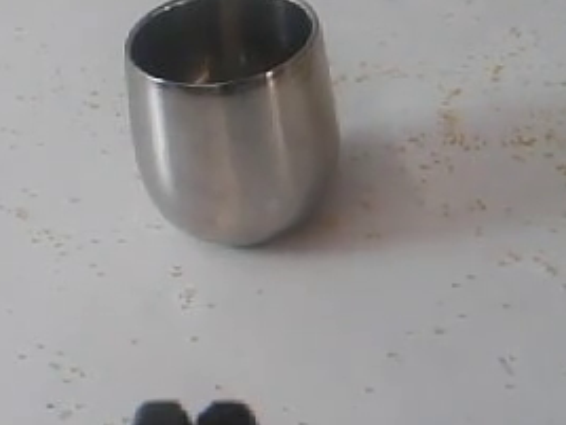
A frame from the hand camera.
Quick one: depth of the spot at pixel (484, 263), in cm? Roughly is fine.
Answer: 36 cm
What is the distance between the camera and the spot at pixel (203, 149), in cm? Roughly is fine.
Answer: 34 cm
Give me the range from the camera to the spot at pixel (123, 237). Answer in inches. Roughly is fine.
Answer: 15 in
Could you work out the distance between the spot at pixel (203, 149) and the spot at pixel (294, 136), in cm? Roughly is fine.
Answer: 3 cm
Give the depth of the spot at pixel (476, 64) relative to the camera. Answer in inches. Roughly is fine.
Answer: 18 in
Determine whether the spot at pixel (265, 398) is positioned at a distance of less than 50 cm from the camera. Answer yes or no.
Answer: Yes
